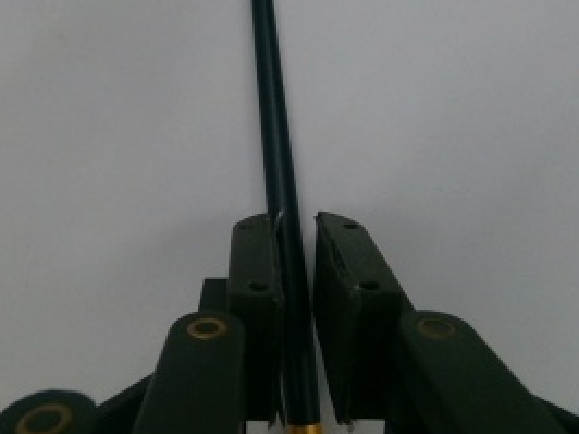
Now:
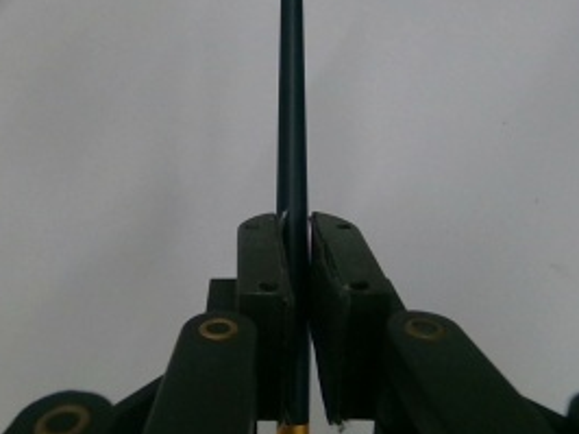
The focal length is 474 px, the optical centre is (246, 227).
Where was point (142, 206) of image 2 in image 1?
[224, 234]
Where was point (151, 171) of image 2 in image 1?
[238, 184]
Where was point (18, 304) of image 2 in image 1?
[55, 356]
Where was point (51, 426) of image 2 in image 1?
on the gripper
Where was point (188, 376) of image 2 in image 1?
on the gripper
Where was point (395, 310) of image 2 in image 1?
on the gripper
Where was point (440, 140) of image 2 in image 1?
out of view
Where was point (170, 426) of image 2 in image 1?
on the gripper
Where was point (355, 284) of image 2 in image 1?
on the gripper
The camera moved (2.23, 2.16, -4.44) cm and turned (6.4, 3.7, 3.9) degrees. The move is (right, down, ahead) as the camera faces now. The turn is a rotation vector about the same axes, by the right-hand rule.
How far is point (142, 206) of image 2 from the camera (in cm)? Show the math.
Match in image 1: (224, 234)
Lens distortion: small
With the camera's turn undone = (224, 234) rotated by (-6.4, -3.7, -3.9) degrees = (195, 290)
Disparity in y = 290 - 206 = 84 px
Pixels from centre = 290 - 227 = 63 px
Depth = (focal length * move down - pixels from centre * move ahead) / disparity = (474 * 2.16 - 63 * (-4.44)) / 84 = (1023.84 - (-279.72)) / 84 = 1303.56 / 84 = 15.5 cm
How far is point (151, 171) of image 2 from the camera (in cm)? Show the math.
Match in image 1: (238, 184)
Lens distortion: small
With the camera's turn undone = (238, 184) rotated by (-6.4, -3.7, -3.9) degrees = (206, 239)
Disparity in y = 239 - 171 = 68 px
Pixels from centre = 239 - 227 = 12 px
Depth = (focal length * move down - pixels from centre * move ahead) / disparity = (474 * 2.16 - 12 * (-4.44)) / 68 = (1023.84 - (-53.28)) / 68 = 1077.12 / 68 = 15.8 cm
